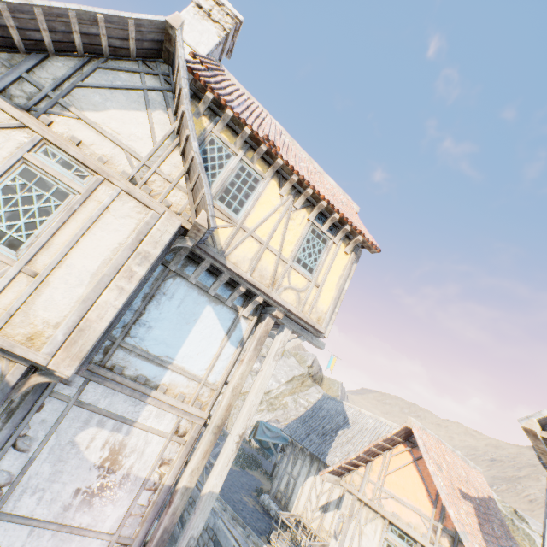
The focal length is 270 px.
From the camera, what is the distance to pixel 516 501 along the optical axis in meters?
66.9

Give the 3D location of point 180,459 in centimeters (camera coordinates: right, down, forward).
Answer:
(-194, 389, 573)

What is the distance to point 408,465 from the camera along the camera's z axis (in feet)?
30.3

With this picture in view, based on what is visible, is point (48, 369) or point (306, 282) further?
point (306, 282)

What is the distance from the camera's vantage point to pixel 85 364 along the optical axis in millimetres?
4363

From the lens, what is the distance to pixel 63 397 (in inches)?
192

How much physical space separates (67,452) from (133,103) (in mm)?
6517

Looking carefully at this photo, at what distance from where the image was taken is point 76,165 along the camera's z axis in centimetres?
449

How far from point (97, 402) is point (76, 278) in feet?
8.29

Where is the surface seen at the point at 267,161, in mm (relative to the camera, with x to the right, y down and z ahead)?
(-160, -2812, 6844)

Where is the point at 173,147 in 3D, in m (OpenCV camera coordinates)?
(-1.99, -2.50, 5.42)

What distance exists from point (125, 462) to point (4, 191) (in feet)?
16.9

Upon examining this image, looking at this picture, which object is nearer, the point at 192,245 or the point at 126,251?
the point at 126,251

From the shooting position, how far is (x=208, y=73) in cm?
650

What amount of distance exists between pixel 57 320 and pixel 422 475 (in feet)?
36.1

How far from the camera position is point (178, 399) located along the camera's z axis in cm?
580

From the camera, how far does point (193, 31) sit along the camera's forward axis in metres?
8.18

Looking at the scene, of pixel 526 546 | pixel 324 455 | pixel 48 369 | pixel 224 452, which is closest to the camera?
pixel 48 369

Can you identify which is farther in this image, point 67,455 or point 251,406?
point 251,406

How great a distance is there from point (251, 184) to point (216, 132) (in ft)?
4.49

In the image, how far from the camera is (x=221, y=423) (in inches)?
239

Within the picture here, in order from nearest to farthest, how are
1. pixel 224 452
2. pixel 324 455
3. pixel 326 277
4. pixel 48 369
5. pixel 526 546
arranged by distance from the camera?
pixel 48 369 → pixel 224 452 → pixel 326 277 → pixel 324 455 → pixel 526 546

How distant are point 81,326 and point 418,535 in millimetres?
10768
